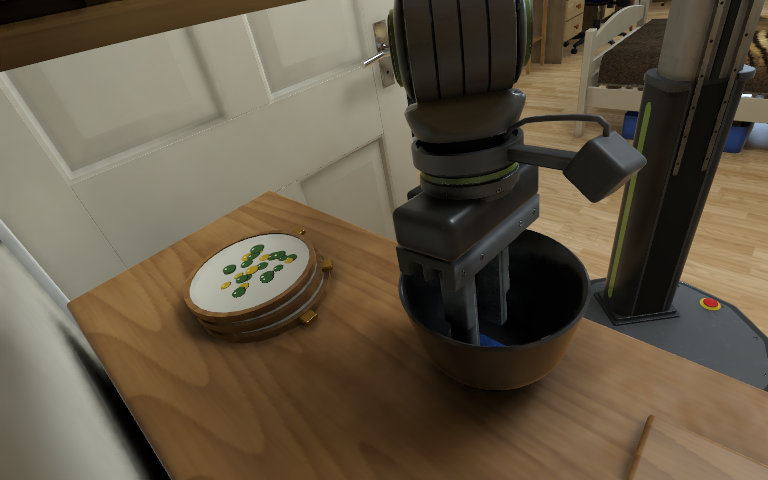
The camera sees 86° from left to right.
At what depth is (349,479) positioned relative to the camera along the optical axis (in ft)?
0.96

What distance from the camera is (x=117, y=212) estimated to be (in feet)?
2.32

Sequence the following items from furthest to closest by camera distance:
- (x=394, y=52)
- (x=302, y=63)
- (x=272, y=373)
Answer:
(x=302, y=63) > (x=272, y=373) > (x=394, y=52)

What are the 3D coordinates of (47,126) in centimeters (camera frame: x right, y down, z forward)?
(-50.4, -17.0, 61.5)

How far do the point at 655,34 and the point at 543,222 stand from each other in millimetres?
1591

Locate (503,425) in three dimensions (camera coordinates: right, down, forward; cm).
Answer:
(8.9, 13.8, 30.6)

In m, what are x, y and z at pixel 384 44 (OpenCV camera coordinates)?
(0.001, -0.468, 0.983)

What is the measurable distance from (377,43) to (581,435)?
0.93 meters

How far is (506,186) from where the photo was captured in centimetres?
24.8

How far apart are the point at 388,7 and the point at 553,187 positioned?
160.2cm

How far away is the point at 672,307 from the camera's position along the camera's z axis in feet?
3.75

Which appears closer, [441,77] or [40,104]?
[441,77]

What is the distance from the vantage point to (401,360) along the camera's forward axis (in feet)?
1.21

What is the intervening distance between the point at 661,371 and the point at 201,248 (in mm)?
549

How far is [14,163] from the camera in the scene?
0.59 metres

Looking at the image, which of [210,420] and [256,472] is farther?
[210,420]

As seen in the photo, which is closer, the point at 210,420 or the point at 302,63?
the point at 210,420

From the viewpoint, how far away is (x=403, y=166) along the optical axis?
118.7 centimetres

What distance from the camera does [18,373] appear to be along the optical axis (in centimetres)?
23.2

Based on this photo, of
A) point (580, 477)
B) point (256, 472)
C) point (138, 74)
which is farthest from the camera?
point (138, 74)

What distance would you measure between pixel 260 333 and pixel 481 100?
1.011ft

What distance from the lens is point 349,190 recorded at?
42.30 inches

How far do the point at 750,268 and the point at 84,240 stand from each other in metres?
2.10
